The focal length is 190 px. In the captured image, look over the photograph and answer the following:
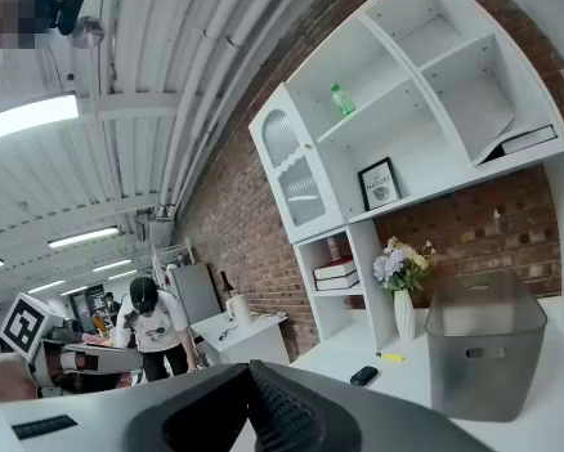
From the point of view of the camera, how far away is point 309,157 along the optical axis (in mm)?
762

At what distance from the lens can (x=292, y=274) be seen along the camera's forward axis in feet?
4.599

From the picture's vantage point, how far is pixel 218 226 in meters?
2.218

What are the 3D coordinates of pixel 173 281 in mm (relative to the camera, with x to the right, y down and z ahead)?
(-1446, 702, 2259)

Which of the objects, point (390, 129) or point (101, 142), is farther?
point (101, 142)

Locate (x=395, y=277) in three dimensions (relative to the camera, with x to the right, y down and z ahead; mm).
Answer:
(415, 168, 652)

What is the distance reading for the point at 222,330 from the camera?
149.1 cm

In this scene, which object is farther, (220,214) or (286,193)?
(220,214)

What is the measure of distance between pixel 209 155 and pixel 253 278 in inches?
57.31

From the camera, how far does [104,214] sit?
2.351m

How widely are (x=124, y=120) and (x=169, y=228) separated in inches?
104.70

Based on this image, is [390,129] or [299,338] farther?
[299,338]

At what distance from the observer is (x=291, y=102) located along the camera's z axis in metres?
0.776

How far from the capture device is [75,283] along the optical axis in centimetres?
262.1

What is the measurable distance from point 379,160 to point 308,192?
33.8 cm

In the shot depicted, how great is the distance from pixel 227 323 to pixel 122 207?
8.455ft

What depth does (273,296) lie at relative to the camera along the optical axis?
63.57 inches

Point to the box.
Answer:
(484, 343)
